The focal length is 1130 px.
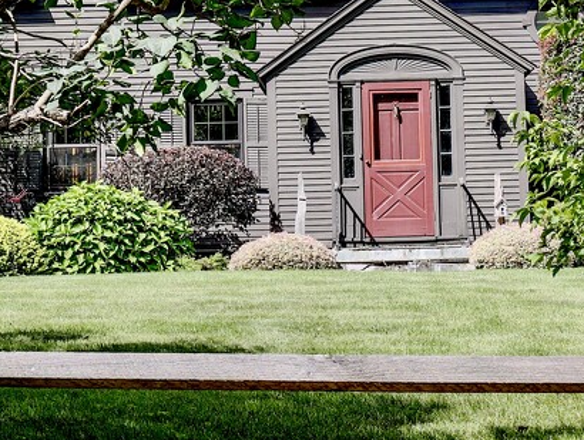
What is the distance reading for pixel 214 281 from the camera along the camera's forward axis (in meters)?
16.1

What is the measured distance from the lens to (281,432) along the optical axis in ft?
24.3

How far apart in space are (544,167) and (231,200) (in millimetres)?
15469

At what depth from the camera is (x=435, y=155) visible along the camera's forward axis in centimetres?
2121

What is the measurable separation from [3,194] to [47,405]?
1383cm

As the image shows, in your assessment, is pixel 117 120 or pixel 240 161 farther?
pixel 240 161

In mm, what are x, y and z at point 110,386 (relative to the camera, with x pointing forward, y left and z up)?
(4074, 657, -600)

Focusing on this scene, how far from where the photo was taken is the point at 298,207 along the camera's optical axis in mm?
21065

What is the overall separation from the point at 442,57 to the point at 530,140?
1564cm

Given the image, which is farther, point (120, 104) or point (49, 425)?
point (49, 425)

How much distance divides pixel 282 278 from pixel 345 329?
5239 mm

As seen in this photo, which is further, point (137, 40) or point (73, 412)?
point (73, 412)

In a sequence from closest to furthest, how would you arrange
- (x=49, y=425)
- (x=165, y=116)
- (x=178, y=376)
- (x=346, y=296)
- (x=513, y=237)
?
(x=178, y=376), (x=49, y=425), (x=346, y=296), (x=513, y=237), (x=165, y=116)

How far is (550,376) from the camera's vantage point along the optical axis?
397 cm

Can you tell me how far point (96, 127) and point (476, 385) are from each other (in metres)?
2.29

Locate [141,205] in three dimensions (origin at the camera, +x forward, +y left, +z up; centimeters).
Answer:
(1903, 256, 24)

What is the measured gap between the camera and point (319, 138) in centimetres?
2127

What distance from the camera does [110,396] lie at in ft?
28.3

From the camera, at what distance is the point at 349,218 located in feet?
70.0

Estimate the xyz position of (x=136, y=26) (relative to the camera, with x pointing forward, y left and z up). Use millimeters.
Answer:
(4585, 643, 798)

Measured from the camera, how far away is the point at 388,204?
70.5 feet

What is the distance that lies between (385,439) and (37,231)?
12422 millimetres

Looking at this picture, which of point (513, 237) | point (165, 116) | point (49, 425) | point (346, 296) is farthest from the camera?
point (165, 116)
